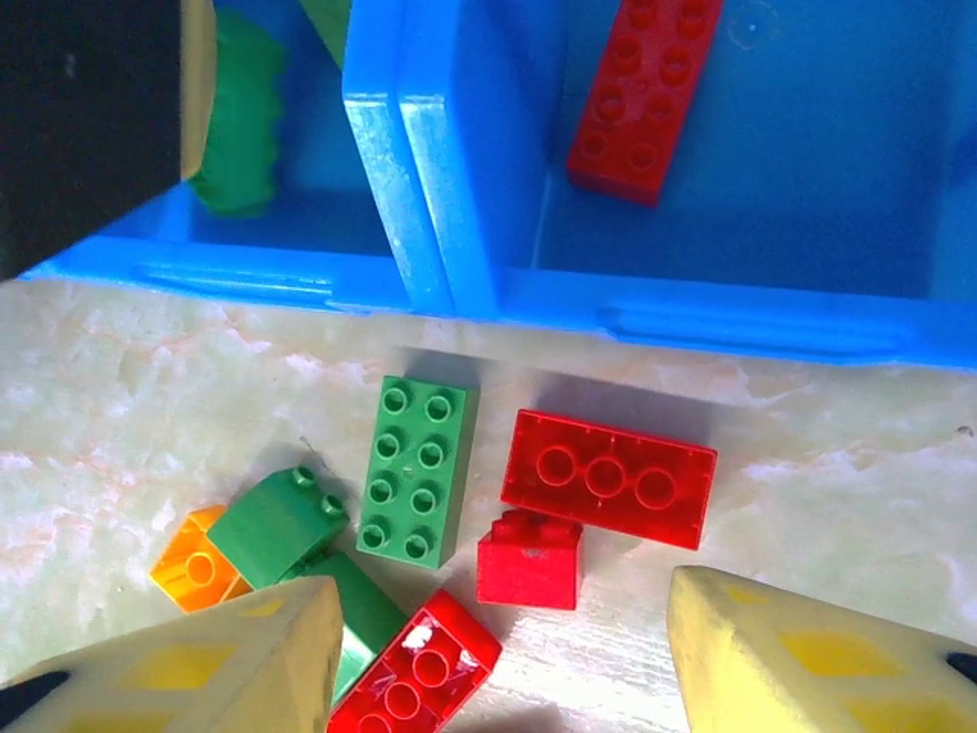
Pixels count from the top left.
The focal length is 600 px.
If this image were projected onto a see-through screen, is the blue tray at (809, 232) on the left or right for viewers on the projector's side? right
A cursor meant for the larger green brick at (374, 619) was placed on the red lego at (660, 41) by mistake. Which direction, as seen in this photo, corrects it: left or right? left
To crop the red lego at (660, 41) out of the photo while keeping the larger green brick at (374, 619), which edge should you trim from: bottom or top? top
